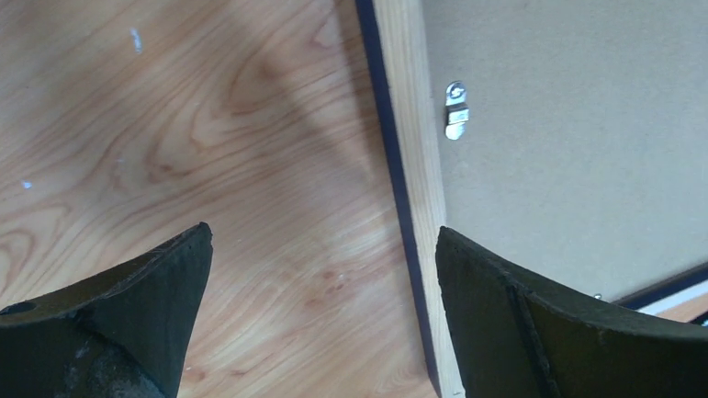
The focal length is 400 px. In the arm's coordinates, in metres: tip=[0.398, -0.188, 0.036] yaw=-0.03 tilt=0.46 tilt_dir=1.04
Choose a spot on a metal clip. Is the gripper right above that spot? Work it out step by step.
Metal clip: at (457, 111)
Where the gripper would land: (308, 201)
Gap right in the picture: about 0.064 m
Gap up in the picture: about 0.036 m
Picture right, in the arm's axes = (cos(yaw), sin(yaw)) = (cos(-0.03), sin(-0.03)) = (1.000, -0.030)
Picture up, in the arm's axes = (-sin(yaw), cos(yaw)) = (0.030, 1.000)
Move = gap right * picture right + gap up * picture up = 0.064 * (1.000, -0.030) + 0.036 * (0.030, 1.000) = (0.065, 0.034) m
Target = tip + move = (0.398, -0.188) + (0.065, 0.034) = (0.463, -0.154) m
Distance to move = sqrt(0.065^2 + 0.034^2) = 0.073 m
Lined up (within 0.02 m)? 0.073 >= 0.02, so no
